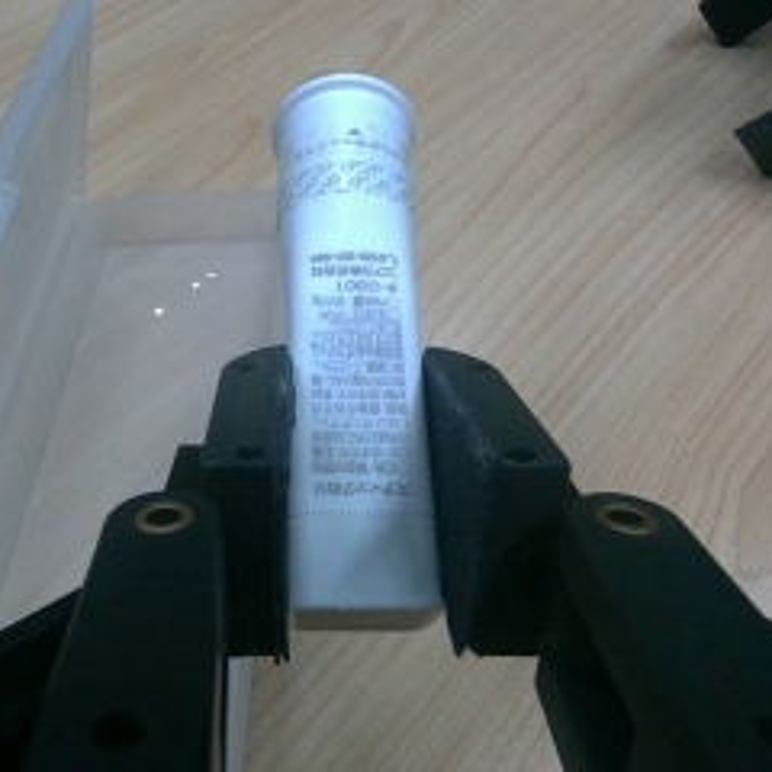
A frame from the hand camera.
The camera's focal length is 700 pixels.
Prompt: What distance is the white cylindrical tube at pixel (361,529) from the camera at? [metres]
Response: 0.092

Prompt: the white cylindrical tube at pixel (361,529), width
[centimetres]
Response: 1.9

